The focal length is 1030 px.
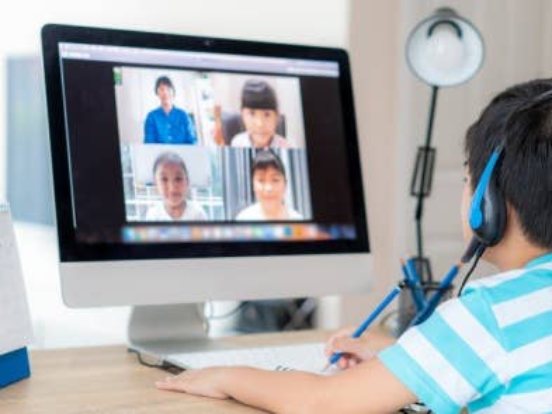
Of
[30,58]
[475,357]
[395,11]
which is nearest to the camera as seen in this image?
[475,357]

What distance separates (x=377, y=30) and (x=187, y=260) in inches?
51.9

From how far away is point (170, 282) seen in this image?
4.86 feet

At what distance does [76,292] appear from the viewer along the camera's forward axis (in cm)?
141

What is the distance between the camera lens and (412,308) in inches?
67.0

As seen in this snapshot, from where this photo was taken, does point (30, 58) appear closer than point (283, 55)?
No

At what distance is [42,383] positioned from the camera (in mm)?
1331

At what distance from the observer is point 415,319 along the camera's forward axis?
1.54m

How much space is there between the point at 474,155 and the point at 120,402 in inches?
20.1

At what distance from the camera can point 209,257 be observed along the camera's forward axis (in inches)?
59.3

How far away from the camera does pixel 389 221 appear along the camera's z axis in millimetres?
2713

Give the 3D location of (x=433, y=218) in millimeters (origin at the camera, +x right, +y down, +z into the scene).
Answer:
(456, 33, 2956)

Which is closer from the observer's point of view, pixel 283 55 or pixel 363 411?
pixel 363 411

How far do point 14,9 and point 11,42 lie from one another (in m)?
0.12

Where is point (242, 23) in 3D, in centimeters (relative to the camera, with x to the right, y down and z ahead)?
(-9, -51, 285)

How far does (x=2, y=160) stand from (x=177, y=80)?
8.48 ft

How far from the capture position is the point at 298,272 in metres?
1.58

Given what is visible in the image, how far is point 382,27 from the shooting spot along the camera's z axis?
2.64m

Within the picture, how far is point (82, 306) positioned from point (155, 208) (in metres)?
0.17

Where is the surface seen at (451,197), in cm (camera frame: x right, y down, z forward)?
(51, -3, 298)

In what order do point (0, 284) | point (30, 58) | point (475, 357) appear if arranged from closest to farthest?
point (475, 357), point (0, 284), point (30, 58)

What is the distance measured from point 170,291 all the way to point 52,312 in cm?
222

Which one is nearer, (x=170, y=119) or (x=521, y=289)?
(x=521, y=289)
